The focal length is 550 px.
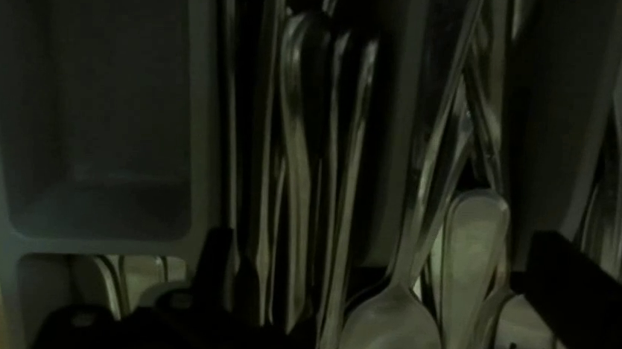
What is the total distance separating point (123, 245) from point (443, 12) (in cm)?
13.5

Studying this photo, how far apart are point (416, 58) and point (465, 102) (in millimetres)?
46

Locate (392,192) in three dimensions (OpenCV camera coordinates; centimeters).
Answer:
(2.7, 0.6, 18.6)

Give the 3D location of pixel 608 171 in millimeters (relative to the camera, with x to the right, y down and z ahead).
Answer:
(109, -1, 208)

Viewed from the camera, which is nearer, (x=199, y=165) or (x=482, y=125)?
(x=199, y=165)

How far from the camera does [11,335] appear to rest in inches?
7.44

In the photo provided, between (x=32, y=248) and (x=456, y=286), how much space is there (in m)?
0.156

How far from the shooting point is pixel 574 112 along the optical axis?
18.8 centimetres

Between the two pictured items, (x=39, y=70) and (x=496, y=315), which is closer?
(x=39, y=70)

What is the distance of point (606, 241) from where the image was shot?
0.214m

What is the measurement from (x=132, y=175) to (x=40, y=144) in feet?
0.119

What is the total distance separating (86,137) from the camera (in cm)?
20.7

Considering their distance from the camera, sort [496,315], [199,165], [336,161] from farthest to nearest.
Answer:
[496,315] > [336,161] > [199,165]

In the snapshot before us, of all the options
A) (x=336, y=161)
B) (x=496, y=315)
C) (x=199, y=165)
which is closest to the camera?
(x=199, y=165)

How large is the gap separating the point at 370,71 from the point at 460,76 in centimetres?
4.3

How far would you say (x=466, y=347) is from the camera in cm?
22.3

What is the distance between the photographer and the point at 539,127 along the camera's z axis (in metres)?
0.206

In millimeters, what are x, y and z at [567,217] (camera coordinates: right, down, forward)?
(87, 15, 193)

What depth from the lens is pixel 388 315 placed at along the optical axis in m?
0.220

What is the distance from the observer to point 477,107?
20.7 cm

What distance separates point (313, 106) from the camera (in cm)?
18.7

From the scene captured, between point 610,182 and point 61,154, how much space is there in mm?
206
